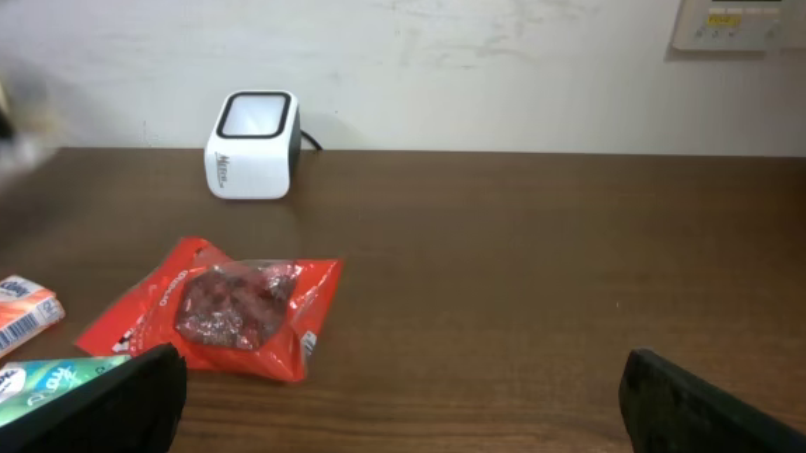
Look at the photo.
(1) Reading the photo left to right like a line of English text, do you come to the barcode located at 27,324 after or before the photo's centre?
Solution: Before.
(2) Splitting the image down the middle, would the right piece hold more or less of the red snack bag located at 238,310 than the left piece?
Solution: Less.
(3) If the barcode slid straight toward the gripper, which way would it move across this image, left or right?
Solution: Right.
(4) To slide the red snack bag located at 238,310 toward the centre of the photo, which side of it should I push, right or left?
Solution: Left.
